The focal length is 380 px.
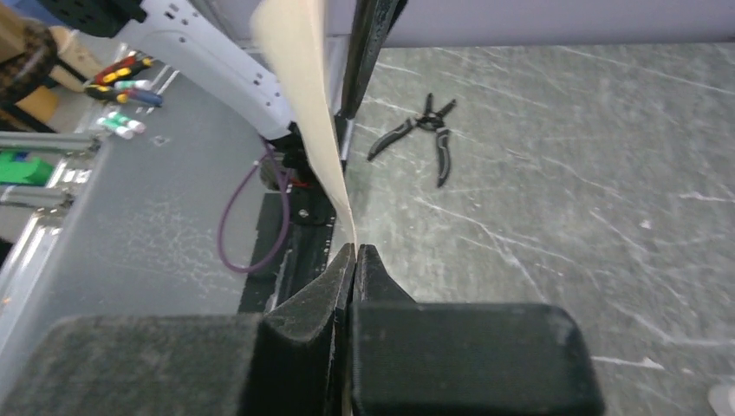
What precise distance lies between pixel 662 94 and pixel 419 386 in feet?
2.385

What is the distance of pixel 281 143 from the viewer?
49.8 cm

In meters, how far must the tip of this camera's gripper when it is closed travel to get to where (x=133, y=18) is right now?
0.343

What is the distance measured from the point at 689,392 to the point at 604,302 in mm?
121

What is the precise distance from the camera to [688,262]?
0.477 meters

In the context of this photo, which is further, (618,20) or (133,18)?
(618,20)

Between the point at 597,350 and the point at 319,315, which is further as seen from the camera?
the point at 597,350

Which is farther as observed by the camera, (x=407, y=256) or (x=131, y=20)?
(x=407, y=256)

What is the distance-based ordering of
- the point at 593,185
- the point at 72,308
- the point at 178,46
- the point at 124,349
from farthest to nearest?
the point at 72,308, the point at 593,185, the point at 178,46, the point at 124,349

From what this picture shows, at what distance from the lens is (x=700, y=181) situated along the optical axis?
0.514 meters

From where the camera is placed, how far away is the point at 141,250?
0.622 metres

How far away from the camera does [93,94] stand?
78.0 centimetres

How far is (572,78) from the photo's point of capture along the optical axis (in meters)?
0.614

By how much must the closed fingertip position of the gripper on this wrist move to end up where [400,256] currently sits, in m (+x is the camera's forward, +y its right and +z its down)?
(0.396, 0.044, 0.053)

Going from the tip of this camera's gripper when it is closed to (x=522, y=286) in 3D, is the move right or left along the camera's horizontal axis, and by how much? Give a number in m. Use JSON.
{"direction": "right", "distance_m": 0.203}

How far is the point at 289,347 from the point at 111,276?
718mm

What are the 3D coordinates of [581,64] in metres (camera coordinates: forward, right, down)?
(0.622, 0.345, -0.236)

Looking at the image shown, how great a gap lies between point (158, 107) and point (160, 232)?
0.278m

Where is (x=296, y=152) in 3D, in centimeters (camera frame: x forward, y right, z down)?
(50.5, -10.4, -7.2)

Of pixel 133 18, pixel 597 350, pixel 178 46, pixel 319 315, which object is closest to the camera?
pixel 319 315

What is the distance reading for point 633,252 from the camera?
49.3cm

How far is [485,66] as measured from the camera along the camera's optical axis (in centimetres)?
65.5

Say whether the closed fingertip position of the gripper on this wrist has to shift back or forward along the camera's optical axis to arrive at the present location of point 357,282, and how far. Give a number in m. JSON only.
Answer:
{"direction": "back", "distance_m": 0.047}

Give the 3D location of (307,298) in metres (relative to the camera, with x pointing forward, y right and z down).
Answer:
(0.090, -0.016, 0.022)

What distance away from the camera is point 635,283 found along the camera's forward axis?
477mm

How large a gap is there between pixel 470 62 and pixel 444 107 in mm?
105

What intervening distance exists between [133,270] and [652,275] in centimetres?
76.4
